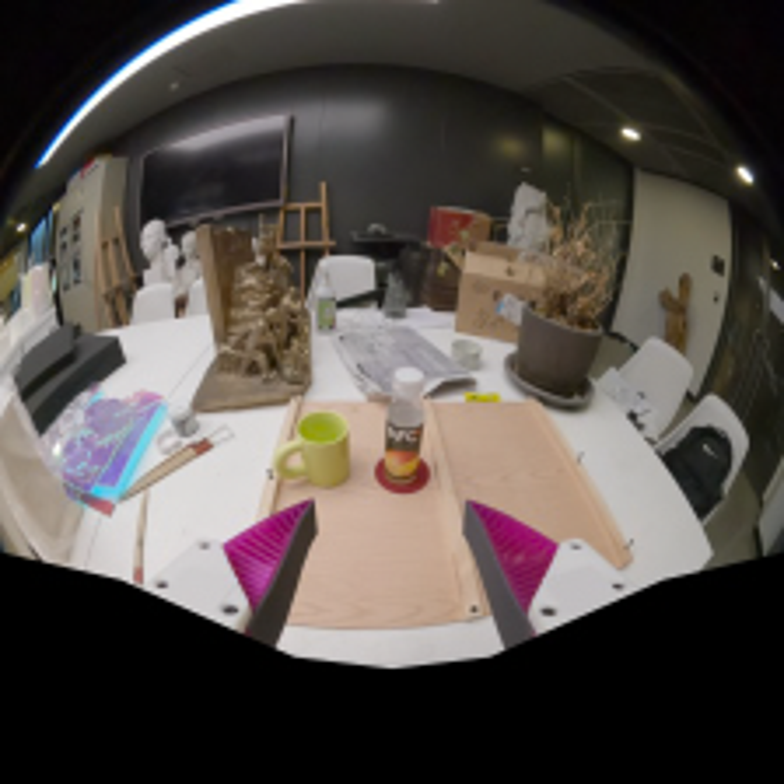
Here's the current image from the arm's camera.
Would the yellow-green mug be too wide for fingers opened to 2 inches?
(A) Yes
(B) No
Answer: (A)
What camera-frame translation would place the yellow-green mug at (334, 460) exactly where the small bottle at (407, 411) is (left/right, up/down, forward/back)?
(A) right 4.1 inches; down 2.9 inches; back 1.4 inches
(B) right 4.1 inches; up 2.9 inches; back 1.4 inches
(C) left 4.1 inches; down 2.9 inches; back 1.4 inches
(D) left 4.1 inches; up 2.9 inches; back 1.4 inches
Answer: (B)
